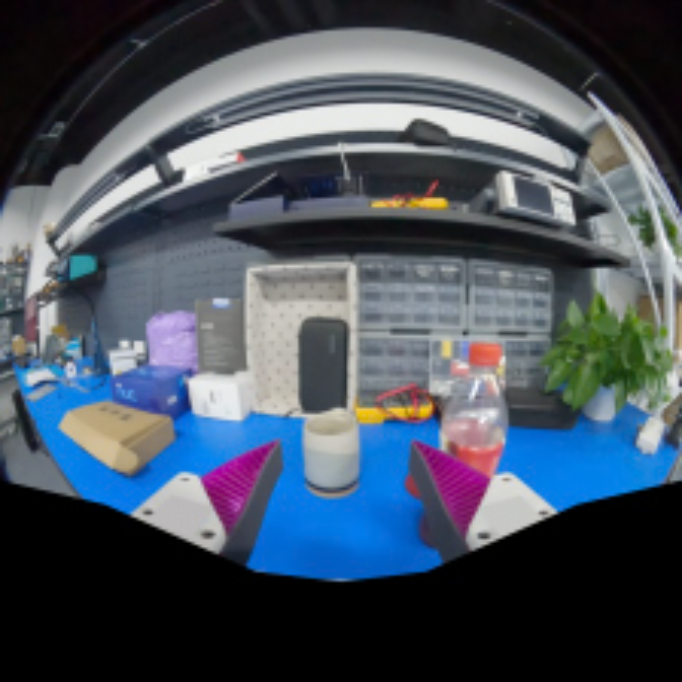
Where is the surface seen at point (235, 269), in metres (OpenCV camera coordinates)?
(-0.369, -0.242, 0.847)

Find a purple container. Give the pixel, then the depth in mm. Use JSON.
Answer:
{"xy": [172, 342], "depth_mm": 629}

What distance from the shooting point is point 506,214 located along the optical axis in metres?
0.443

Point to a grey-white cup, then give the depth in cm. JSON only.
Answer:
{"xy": [330, 452], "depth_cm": 31.2}

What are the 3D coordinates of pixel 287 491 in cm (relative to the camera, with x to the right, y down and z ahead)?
(-8.0, 22.1, 33.5)

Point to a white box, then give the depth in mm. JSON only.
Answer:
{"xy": [217, 394], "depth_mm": 558}

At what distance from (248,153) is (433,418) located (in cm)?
106.5

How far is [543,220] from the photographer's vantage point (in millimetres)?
406

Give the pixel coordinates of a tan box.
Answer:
(120, 436)

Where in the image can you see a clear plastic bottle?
(476, 409)

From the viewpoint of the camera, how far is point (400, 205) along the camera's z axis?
53.0cm

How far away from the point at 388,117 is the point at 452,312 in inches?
25.49

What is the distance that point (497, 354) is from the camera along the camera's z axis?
0.188 m

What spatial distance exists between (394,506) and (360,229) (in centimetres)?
58.1

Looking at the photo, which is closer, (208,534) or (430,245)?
(208,534)

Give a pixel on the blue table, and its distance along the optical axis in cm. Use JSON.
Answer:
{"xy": [351, 525], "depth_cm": 27.0}

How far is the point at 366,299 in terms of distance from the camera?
63.6 centimetres

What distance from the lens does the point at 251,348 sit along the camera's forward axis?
593 mm

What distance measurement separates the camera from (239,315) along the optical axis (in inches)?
25.57

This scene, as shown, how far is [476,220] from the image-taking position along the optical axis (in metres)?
0.447

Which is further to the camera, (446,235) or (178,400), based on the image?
(446,235)

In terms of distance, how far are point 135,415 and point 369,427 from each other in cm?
50.2

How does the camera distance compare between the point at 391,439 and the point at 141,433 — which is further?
the point at 391,439
